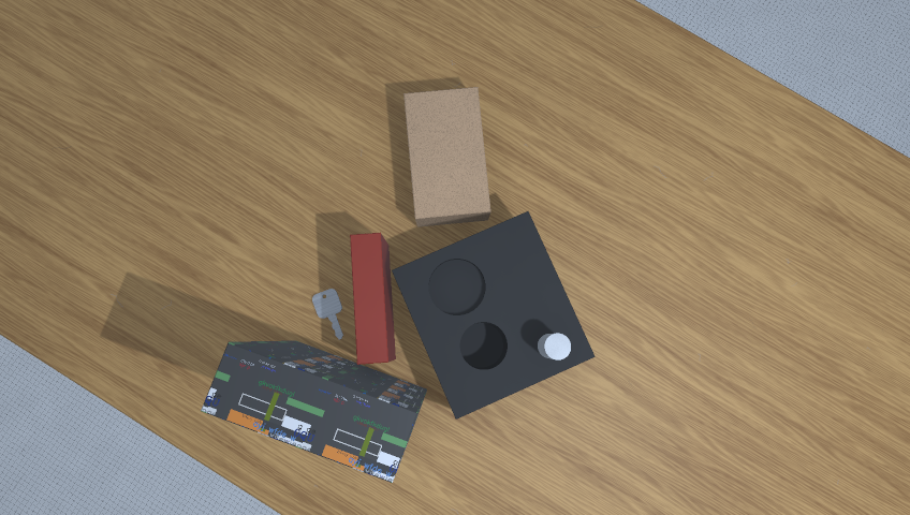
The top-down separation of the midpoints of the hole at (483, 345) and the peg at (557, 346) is 5.7 centimeters.
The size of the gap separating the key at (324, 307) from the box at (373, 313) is 2.3 centimeters.
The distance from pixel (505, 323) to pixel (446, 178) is 14.6 centimeters.
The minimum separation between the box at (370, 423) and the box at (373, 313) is 0.5 centimeters.
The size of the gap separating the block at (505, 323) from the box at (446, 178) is 1.6 centimeters.
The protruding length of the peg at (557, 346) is 4.4 centimeters.
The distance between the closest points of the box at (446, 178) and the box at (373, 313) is 3.3 centimeters.
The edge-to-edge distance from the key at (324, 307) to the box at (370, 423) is 1.5 centimeters.
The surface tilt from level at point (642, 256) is 0°.
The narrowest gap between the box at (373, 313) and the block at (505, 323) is 0.7 centimeters.
